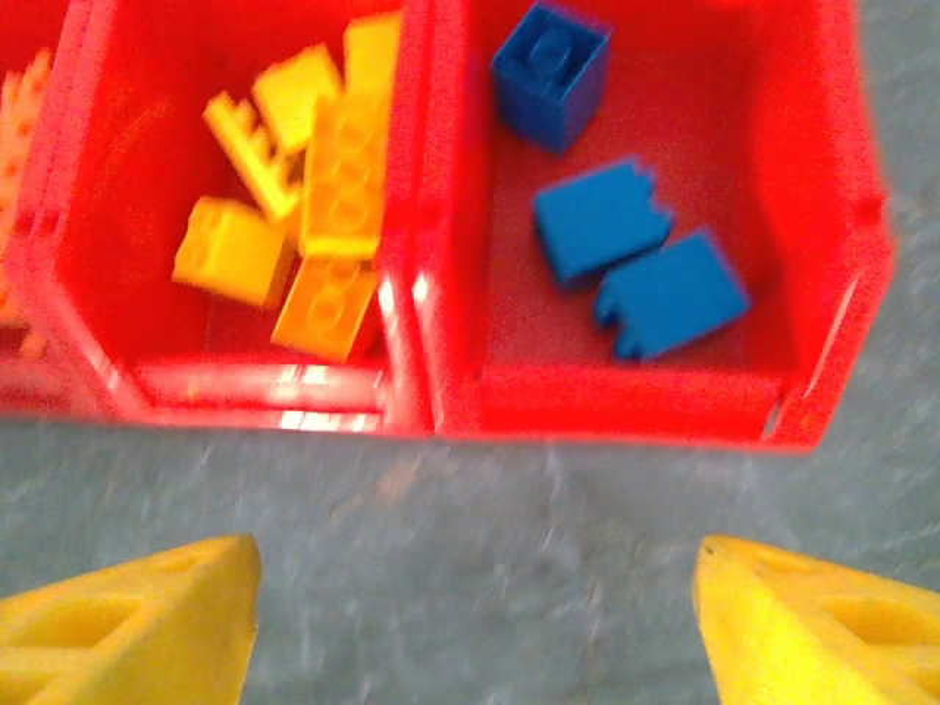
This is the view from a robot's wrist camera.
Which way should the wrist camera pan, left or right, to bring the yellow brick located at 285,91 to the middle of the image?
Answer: left
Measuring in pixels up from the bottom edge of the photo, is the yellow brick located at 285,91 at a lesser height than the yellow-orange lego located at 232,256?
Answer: no
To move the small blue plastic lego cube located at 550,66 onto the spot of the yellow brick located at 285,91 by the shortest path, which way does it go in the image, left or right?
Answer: left
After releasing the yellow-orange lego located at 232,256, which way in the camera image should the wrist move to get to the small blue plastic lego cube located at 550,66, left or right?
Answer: right
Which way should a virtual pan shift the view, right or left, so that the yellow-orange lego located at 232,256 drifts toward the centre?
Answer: left
